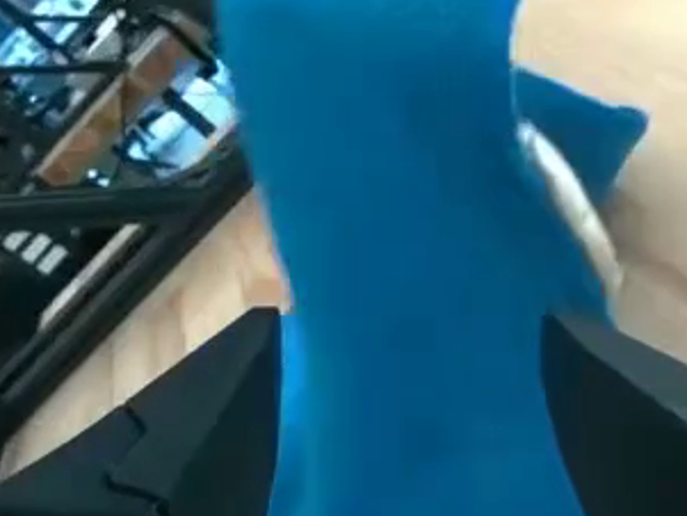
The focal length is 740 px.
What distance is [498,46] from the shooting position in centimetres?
12.1

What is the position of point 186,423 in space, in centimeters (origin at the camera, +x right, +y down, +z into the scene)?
(-1.4, 1.5, 7.0)

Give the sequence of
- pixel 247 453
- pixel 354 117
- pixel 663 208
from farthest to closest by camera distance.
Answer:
pixel 663 208 > pixel 354 117 > pixel 247 453

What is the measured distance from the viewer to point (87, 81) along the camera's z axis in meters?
1.59

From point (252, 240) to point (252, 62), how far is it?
330mm

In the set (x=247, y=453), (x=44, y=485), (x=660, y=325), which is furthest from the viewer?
(x=660, y=325)

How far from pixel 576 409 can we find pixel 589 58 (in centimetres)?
24.8

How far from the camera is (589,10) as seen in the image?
0.33 meters

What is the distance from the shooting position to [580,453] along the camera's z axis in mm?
94

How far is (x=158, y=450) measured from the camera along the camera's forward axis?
0.07m

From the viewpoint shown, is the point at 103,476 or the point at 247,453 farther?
the point at 247,453

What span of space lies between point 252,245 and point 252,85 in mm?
326

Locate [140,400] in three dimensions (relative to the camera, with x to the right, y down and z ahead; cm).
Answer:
(-2.0, 1.4, 7.5)

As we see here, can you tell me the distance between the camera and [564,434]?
0.329 feet

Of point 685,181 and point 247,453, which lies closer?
point 247,453

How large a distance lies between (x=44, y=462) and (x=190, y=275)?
441 millimetres

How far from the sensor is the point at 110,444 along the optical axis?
0.07 meters

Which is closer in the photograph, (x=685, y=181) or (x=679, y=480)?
(x=679, y=480)

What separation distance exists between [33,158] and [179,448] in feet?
5.32

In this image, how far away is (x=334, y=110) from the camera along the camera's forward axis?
12.9cm

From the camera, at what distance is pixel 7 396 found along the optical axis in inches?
21.61

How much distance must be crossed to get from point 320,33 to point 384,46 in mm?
11

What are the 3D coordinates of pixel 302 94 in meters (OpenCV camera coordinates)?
(-0.007, -0.029, 0.129)
